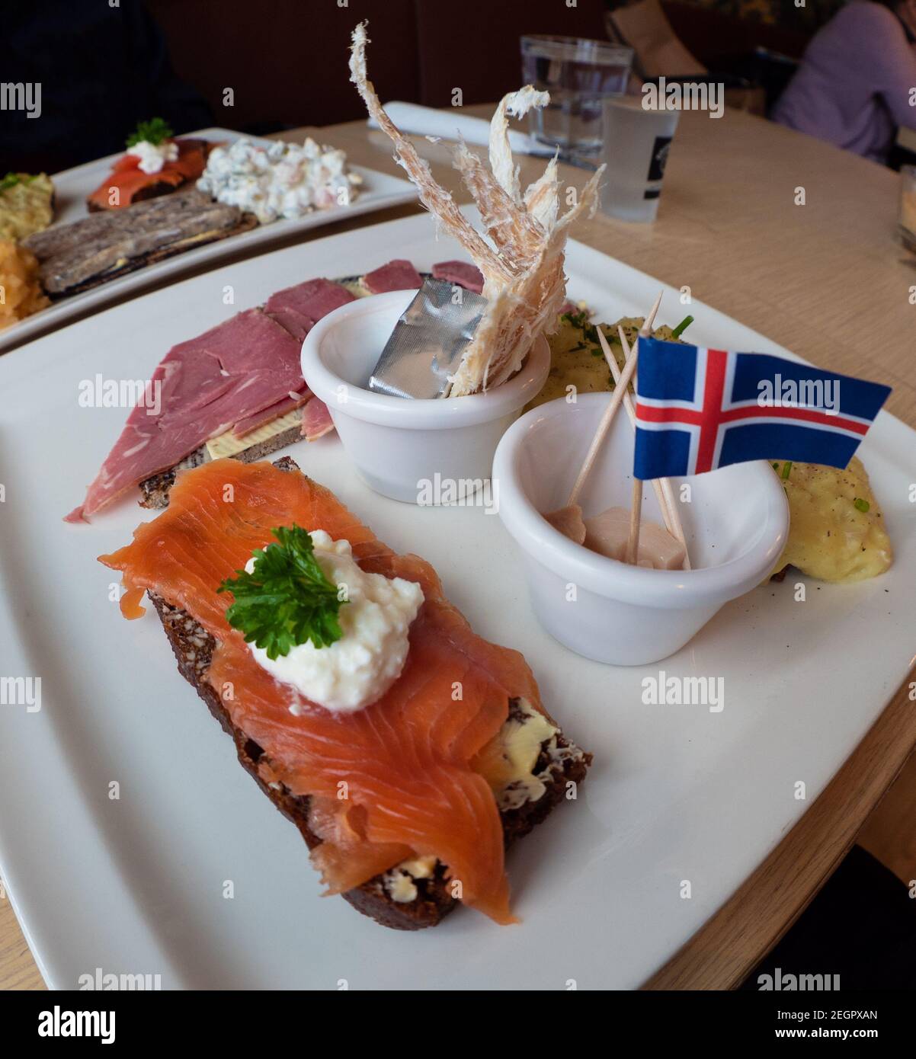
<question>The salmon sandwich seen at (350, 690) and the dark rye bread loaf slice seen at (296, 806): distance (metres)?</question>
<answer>0.025</answer>
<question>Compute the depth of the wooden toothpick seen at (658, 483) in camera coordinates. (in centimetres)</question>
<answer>23.0</answer>
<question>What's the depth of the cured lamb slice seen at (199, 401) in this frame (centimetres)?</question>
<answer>28.0</answer>
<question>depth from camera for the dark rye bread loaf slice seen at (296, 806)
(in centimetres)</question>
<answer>19.2</answer>
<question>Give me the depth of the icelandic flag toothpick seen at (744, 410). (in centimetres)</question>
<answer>19.1</answer>
